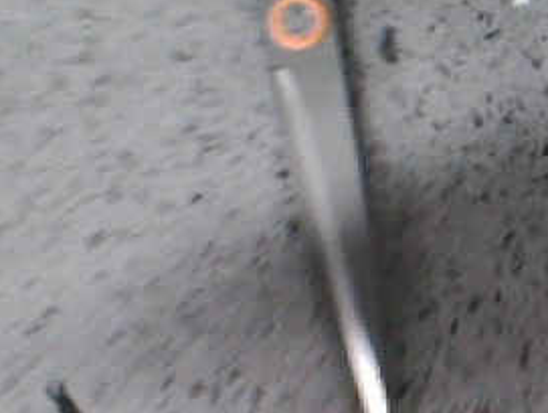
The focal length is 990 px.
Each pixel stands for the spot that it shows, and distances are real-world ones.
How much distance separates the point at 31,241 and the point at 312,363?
0.060m

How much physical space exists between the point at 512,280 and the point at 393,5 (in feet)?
0.197

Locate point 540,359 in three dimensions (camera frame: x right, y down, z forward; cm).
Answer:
(5.3, 3.0, 19.1)

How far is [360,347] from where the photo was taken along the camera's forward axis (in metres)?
0.191

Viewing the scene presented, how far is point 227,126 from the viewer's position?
7.82 inches

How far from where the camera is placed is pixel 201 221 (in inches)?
7.78

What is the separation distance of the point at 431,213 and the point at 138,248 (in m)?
0.058

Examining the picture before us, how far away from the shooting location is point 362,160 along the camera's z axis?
0.194 metres

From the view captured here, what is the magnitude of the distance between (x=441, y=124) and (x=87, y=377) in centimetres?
8.5

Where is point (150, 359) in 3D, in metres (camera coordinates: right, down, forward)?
(-0.024, 0.030, 0.196)

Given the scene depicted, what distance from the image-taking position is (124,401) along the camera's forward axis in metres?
0.196

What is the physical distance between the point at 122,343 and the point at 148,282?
1.3 cm

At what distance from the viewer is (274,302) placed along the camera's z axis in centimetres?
19.6

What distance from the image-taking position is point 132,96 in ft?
0.656

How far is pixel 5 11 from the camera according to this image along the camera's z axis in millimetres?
203

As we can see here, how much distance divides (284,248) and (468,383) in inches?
1.78

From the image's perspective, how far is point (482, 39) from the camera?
19.7 cm

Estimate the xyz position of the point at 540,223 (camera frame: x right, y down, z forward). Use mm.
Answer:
(53, 3, 193)
